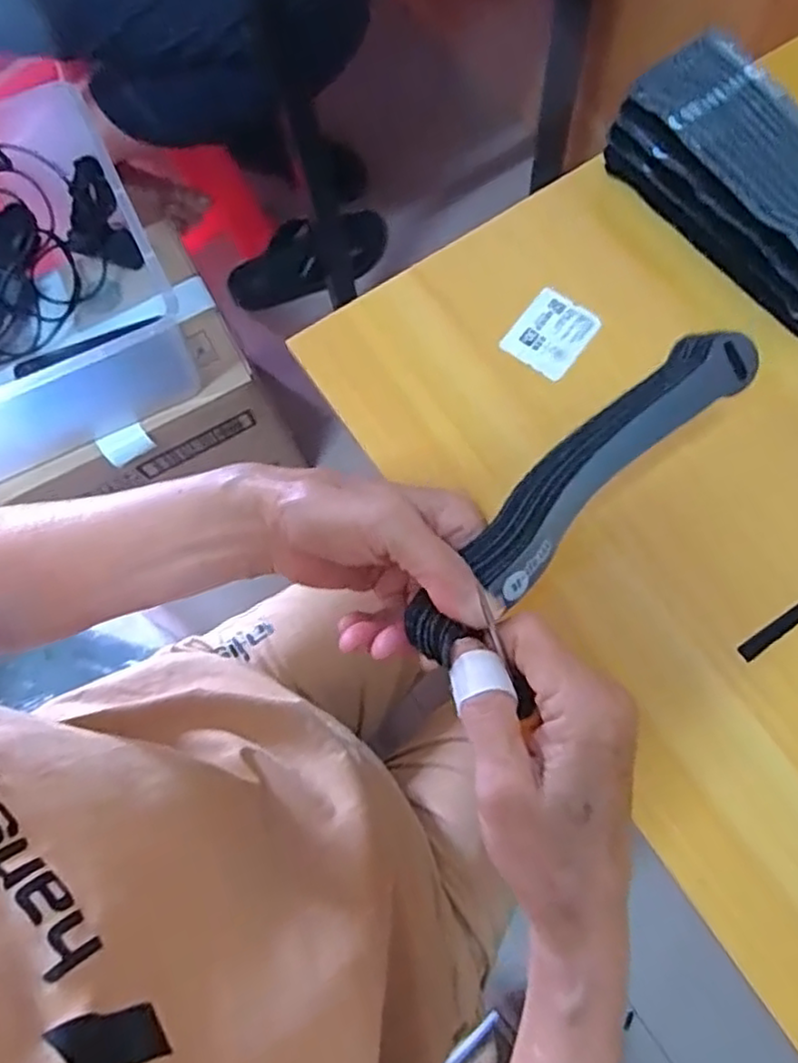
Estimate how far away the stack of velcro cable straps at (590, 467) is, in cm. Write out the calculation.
Endpoints: (411, 644), (743, 333)
True size ≈ 19.2 cm
Size in the image = √((743 − 411)² + (644 − 333)²) = 455 px
Focal length ≈ 690 px
Distance = focal length × true size ÷ size in the image = 690 × 19.2 ÷ 455 = 29.1 cm
